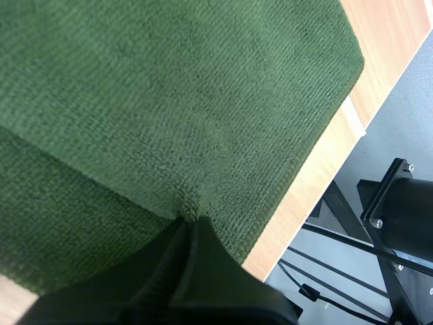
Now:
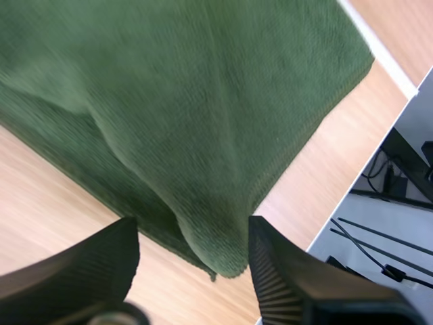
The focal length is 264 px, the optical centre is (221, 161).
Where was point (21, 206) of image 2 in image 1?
out of view
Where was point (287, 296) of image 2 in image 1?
on the gripper
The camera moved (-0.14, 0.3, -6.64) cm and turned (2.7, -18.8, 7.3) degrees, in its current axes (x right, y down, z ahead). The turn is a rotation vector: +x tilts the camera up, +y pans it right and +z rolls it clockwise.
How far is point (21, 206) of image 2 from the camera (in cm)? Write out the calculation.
In image 1: out of view, so can't triangulate
Depth by eye ~ 16.1 cm
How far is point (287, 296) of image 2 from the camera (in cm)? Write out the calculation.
In image 1: it moves with the camera, so can't triangulate
Depth by eye ~ 6.3 cm
